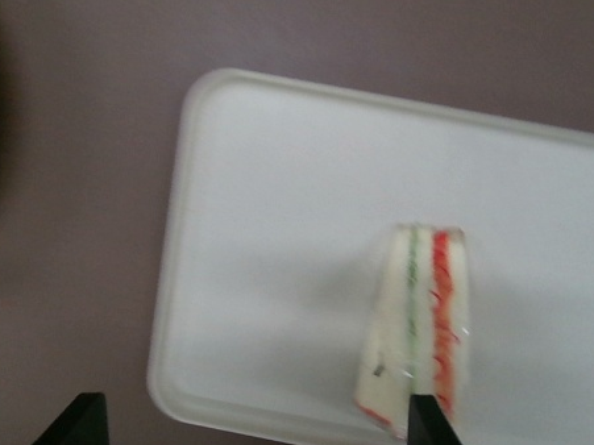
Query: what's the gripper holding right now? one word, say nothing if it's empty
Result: Nothing
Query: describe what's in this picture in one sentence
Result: A wrapped sandwich with green and red filling layers sits in a white tray on a brownish surface, with dark gripper fingertips at the bottom edge.
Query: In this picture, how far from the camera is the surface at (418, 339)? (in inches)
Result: 14.8
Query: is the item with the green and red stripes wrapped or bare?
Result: It looks wrapped in clear plastic.
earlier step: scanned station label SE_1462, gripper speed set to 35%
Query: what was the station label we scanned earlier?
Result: SE_1462
